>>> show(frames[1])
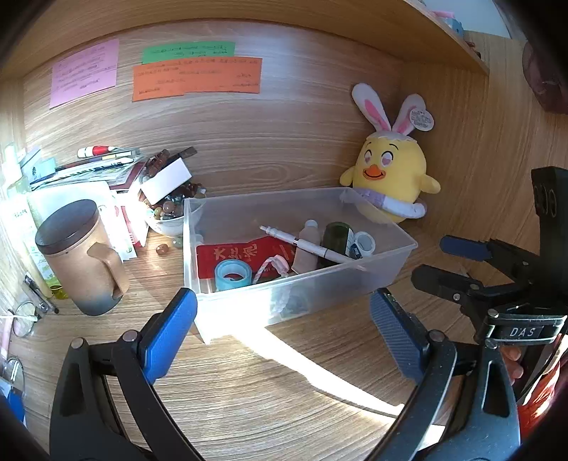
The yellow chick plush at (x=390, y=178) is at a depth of 33cm.
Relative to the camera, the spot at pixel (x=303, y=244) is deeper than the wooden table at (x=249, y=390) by 11cm.
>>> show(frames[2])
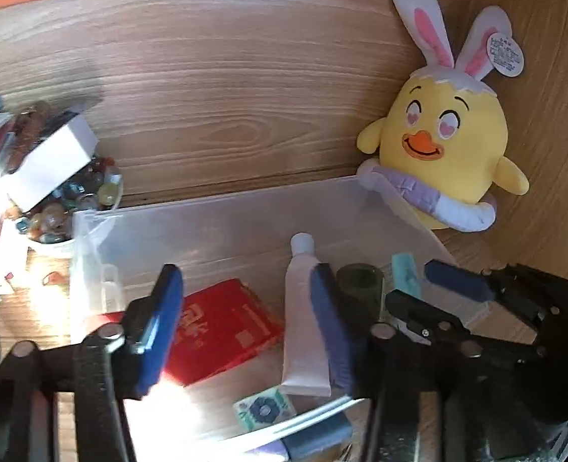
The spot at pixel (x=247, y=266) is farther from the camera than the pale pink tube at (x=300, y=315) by 5cm.
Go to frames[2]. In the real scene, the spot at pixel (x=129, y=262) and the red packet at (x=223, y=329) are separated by 10cm, point to point.
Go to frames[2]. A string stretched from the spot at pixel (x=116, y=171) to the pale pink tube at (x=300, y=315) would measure 19cm.
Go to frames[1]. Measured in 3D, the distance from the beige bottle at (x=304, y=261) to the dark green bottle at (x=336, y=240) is 6cm.
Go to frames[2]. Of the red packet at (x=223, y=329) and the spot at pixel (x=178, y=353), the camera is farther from the red packet at (x=223, y=329).
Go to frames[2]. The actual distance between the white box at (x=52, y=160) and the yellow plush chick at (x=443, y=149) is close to 34cm.
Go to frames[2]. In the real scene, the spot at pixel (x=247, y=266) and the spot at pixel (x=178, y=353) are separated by 12cm, point to point.
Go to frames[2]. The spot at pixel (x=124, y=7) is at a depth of 17cm.
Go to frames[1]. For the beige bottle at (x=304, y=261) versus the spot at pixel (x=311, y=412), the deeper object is the beige bottle at (x=304, y=261).
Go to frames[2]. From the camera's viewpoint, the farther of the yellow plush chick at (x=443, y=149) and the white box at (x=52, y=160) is the yellow plush chick.
